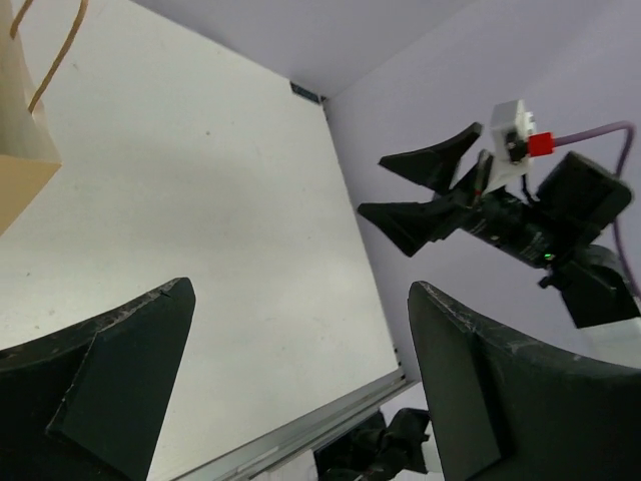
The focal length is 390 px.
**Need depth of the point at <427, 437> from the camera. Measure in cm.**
It's about 56.7 cm away.

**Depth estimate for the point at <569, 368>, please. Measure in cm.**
It's roughly 6.5 cm from the lens.

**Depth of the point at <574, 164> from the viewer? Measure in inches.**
It's about 14.5 in away.

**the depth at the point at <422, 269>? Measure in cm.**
88.4 cm.

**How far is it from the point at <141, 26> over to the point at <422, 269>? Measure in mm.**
That's roughly 709 mm.

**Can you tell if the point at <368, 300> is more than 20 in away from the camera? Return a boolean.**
true

